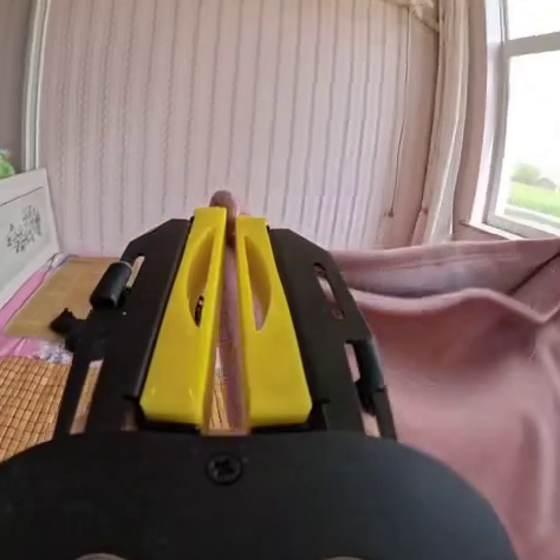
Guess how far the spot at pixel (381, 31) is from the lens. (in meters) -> I'd say 1.953 meters.
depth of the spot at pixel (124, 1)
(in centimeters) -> I'd estimate 134.9 centimeters.
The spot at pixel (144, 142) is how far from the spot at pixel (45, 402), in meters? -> Best guess: 1.542 meters.
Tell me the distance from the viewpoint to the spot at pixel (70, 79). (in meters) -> That's 1.451 meters.
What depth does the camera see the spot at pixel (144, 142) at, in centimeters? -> The spot at pixel (144, 142) sits about 177.6 centimeters away.
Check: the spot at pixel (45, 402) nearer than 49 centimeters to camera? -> no
